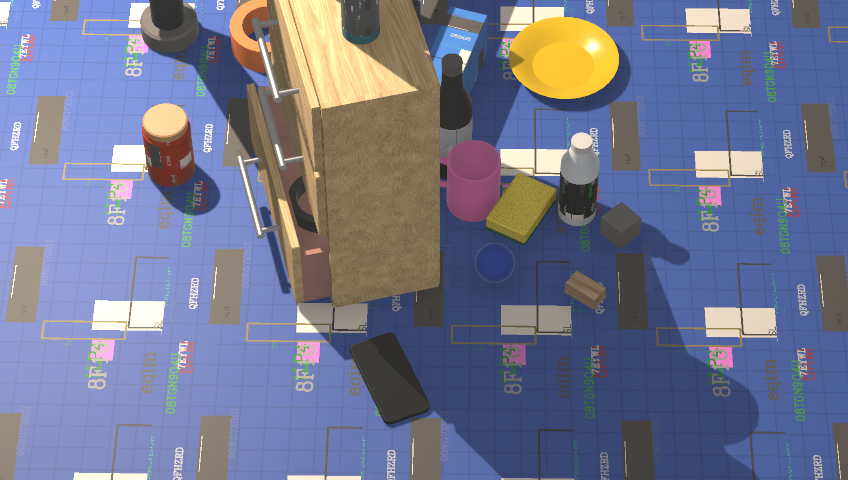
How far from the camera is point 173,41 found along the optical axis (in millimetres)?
3838

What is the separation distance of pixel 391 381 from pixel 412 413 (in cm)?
6.1

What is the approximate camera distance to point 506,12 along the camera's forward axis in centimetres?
391.1

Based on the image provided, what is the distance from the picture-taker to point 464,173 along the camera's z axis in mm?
3682

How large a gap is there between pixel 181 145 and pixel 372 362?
44.0cm

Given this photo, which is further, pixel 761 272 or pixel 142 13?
pixel 142 13

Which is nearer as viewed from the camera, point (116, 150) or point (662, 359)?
point (662, 359)

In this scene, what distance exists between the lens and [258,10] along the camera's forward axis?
3.859m

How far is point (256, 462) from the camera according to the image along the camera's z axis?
340.3cm

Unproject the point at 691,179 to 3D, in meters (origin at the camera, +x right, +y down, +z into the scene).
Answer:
(0.397, -0.090, 3.703)

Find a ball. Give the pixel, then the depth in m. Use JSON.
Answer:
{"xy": [494, 262], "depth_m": 3.545}

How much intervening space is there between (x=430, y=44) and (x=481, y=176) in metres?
0.288

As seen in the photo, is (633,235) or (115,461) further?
(633,235)

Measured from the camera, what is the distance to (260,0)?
3.863 meters

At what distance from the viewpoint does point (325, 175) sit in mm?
3326

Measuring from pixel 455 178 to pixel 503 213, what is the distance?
94 mm

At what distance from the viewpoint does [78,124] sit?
3.774 meters

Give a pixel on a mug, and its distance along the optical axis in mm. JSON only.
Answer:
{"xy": [472, 180], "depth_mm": 3584}

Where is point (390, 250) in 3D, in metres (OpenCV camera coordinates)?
(-0.047, 0.015, 3.489)
